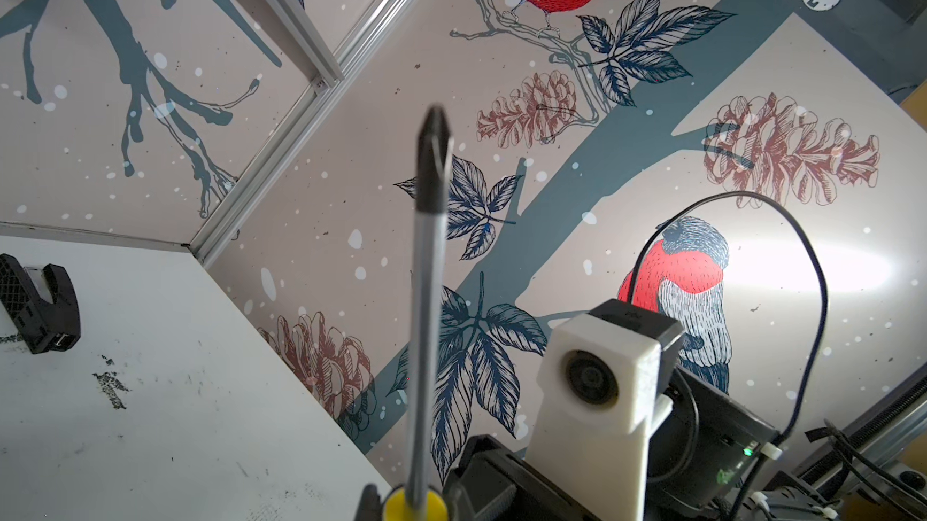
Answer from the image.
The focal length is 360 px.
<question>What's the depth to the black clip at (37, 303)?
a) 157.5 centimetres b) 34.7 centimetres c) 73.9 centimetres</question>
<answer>b</answer>
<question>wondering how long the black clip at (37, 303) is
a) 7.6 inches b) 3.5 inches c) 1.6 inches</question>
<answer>b</answer>
